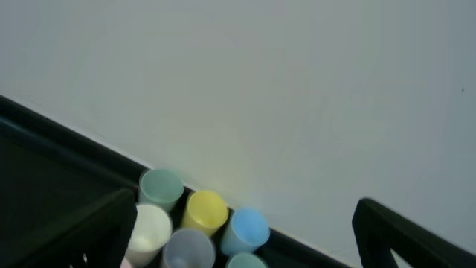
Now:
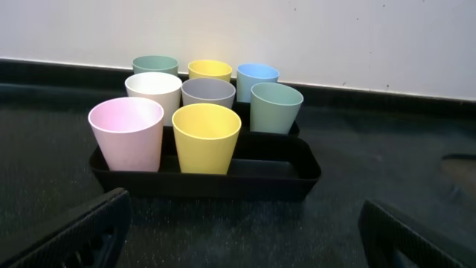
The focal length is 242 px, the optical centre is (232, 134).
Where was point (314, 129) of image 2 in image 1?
out of view
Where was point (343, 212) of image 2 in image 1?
out of view
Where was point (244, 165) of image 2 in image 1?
out of view
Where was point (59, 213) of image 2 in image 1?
out of view
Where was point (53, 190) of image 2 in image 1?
out of view
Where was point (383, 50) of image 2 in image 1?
hidden
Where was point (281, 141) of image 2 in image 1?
out of view
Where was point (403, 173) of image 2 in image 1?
out of view
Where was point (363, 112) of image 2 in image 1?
out of view
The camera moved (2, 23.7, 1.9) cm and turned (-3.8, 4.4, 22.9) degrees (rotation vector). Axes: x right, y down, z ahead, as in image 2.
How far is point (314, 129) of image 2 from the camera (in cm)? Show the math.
Same point in image 1: out of view, so can't triangulate
Depth by eye ≈ 44.3 cm
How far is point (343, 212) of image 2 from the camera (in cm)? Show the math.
Same point in image 1: out of view, so can't triangulate
Depth by eye ≈ 28.8 cm
